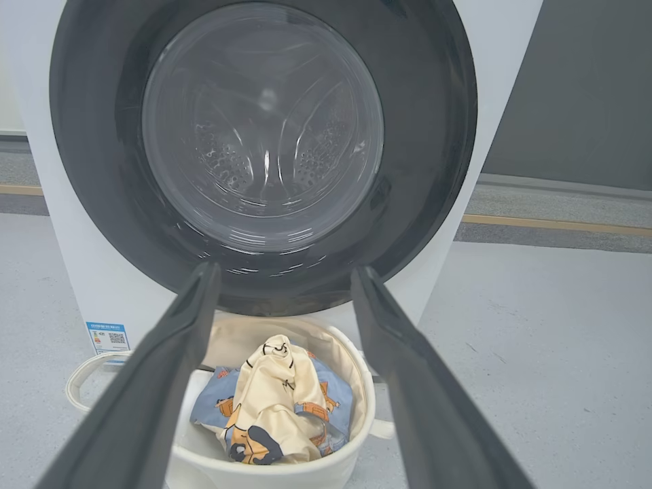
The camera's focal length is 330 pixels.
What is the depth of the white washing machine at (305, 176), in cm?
46.1
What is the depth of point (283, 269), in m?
0.490
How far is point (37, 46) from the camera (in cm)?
36.4
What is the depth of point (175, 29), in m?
0.348
